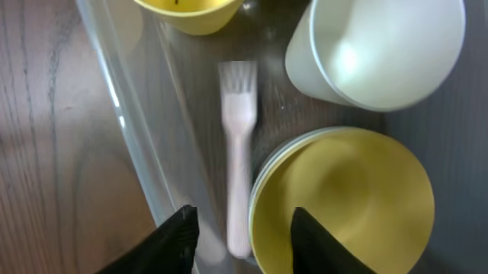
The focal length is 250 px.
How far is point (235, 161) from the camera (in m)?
0.203
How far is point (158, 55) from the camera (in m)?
0.193
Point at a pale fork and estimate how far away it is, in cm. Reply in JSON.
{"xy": [239, 152], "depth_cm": 20.5}
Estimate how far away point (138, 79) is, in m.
0.195
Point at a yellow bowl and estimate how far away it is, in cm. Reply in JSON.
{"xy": [342, 205], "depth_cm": 20.2}
